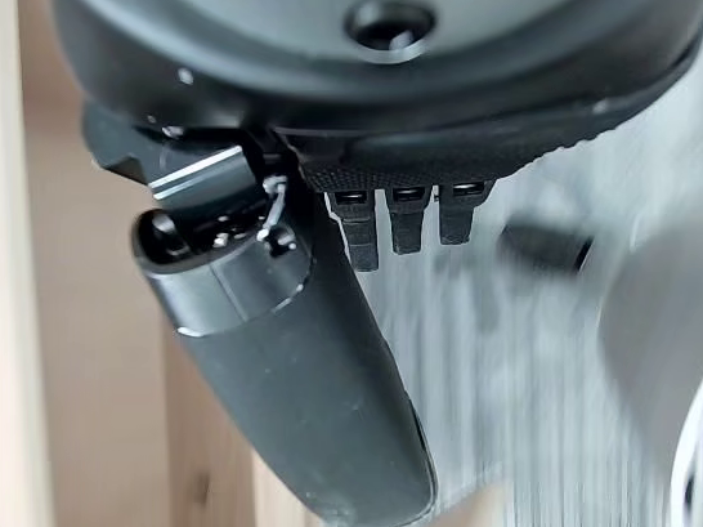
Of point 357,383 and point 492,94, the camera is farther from point 357,383.
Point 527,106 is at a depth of 5.6 centimetres.
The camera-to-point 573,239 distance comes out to 51.7 centimetres.
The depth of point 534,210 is 53.8 centimetres.
